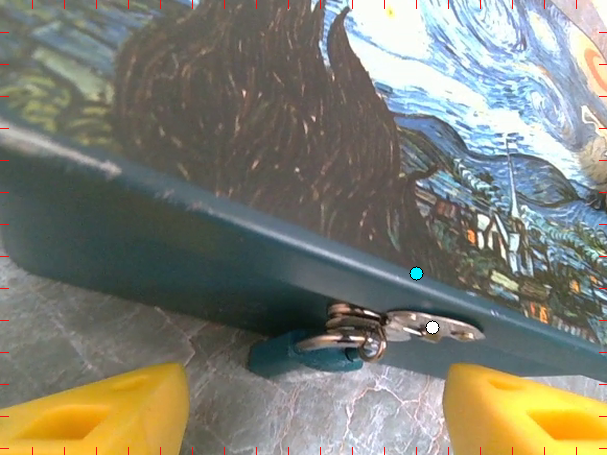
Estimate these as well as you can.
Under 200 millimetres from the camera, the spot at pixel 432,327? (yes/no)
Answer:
yes
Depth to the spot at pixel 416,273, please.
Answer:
approximately 67 millimetres
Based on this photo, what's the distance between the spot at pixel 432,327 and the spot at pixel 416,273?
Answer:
approximately 19 millimetres
